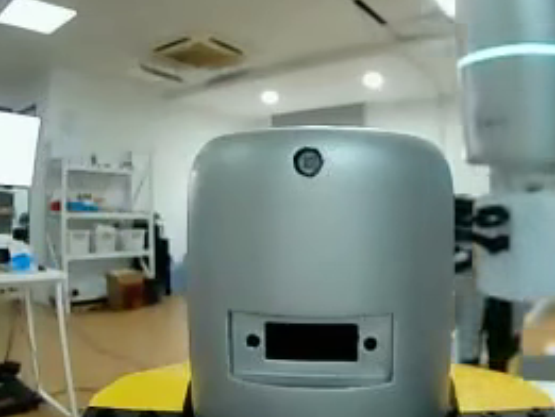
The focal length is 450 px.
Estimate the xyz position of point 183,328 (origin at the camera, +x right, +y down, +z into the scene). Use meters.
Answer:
(-0.825, 1.047, 3.783)

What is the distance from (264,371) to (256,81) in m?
5.22

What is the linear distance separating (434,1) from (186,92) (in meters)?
3.32

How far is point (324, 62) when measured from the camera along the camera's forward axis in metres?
4.48

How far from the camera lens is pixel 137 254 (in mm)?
4893

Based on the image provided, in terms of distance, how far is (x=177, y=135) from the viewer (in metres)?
5.51

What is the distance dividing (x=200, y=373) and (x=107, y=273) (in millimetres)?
4698

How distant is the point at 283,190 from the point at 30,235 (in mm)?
5205

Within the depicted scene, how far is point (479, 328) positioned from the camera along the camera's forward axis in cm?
31.3

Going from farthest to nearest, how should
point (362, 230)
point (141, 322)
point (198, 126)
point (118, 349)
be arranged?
1. point (198, 126)
2. point (141, 322)
3. point (118, 349)
4. point (362, 230)

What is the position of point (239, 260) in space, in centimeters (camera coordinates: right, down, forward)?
(-0.6, 0.9, 7.4)

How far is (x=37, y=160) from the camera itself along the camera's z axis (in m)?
4.36

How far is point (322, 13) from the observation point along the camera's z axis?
3.45 metres

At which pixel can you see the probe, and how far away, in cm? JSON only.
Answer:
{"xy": [320, 375], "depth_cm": 7.0}

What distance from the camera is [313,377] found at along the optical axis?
70mm

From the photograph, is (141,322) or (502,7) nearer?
(502,7)

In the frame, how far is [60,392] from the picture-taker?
87.75 inches

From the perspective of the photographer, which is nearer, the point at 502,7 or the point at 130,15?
the point at 502,7
